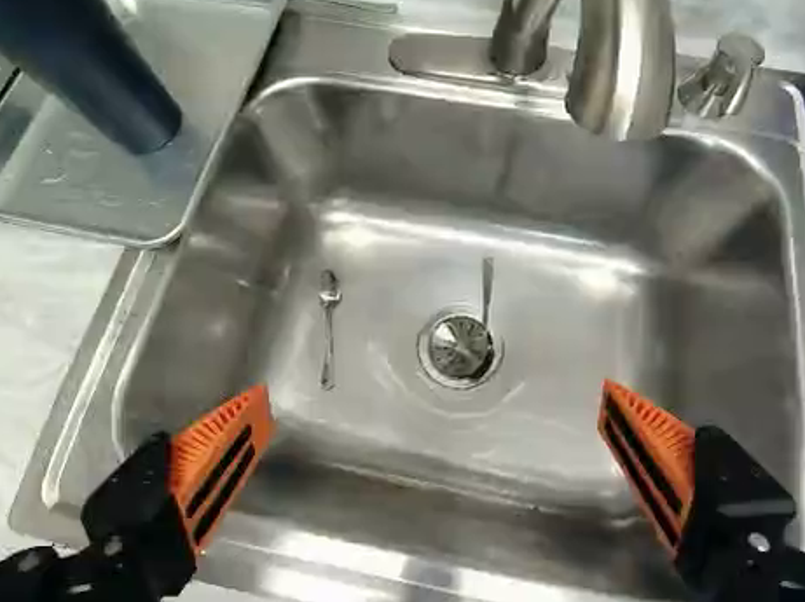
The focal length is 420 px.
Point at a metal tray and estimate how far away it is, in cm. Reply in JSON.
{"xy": [68, 175], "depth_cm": 39.3}
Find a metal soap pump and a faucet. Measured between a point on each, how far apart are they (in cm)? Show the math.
Metal soap pump: at (723, 75), depth ≈ 37.4 cm
Faucet: at (624, 30), depth ≈ 18.8 cm
Offset across the image ≈ 19.5 cm
Depth offset = 37.4 − 18.8 = 18.6 cm
Distance = √(offset across the image² + depth offset²) = √(19.5² + 18.6²) = 26.9 cm
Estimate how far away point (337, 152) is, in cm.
51.5
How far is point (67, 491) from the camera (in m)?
0.322
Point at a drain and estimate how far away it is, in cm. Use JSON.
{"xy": [461, 351], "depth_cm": 54.2}
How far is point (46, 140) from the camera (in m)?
0.402
